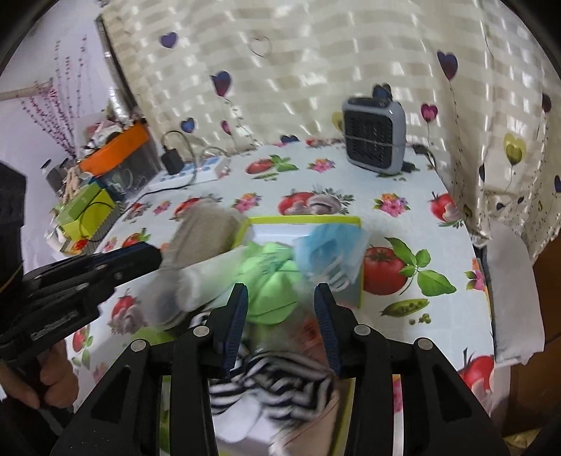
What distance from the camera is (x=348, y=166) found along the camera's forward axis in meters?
0.391

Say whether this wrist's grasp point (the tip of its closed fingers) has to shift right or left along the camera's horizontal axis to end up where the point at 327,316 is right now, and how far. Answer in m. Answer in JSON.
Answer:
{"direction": "right", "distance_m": 0.021}

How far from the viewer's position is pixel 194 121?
508mm

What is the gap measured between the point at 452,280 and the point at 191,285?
0.272 m

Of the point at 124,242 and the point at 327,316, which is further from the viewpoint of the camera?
the point at 124,242

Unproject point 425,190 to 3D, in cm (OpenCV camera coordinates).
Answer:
(24.4, -7.4, 29.4)

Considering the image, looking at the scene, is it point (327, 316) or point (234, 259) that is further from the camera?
point (234, 259)

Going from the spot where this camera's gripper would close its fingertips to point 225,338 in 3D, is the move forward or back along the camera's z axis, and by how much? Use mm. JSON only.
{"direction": "back", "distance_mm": 54}

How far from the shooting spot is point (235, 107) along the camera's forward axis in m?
0.454

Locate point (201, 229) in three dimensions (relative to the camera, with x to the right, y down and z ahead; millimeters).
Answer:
(-98, -7, 260)

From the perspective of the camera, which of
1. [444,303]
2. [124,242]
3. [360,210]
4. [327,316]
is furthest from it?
[124,242]

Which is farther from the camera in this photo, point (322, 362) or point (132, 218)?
point (132, 218)

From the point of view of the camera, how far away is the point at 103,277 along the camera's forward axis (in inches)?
3.82

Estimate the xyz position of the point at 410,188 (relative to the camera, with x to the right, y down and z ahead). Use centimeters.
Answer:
(21.8, -7.8, 30.7)

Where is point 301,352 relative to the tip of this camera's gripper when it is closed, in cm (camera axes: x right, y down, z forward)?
(1.6, 5.4, 2.0)

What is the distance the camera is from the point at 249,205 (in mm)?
375

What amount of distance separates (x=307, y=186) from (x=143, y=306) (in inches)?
12.50

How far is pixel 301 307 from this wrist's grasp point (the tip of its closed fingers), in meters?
0.050

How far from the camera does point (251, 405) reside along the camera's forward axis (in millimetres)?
117

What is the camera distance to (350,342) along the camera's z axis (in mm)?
74

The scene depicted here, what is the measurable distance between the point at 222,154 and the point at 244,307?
0.569 m

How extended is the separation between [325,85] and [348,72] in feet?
0.195

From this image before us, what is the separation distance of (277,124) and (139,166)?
503mm

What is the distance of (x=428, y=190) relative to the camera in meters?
0.293

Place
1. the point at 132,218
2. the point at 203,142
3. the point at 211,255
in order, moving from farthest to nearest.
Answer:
the point at 203,142
the point at 132,218
the point at 211,255

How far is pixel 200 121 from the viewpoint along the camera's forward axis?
1.678ft

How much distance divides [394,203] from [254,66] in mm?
395
